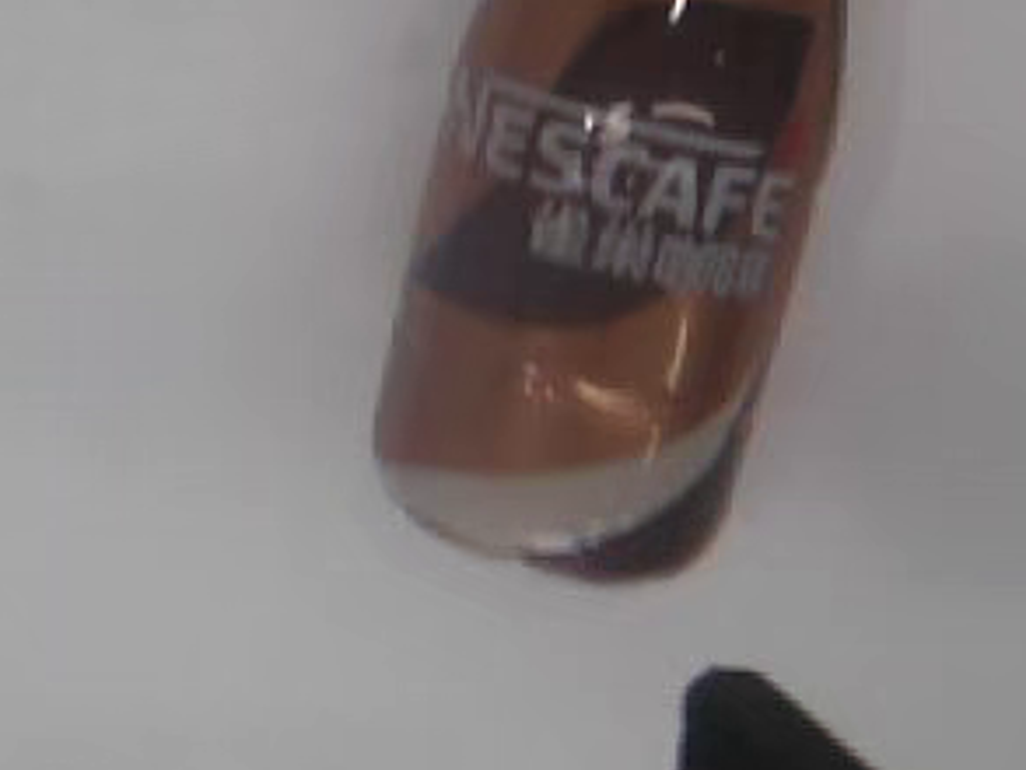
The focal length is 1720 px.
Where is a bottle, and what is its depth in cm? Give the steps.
Position in the image: (639, 120)
Edge pixels: (480, 4), (833, 92)
Size in pixels = sqrt((833 - 480)^2 + (92 - 4)^2) = 364 px
Real size: about 5.2 cm
Depth = focal length * real size / size in pixels = 1720 * 5.2 / 364 = 24.6 cm
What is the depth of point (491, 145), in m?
0.249
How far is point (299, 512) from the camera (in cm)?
33.1
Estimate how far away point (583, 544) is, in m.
0.255
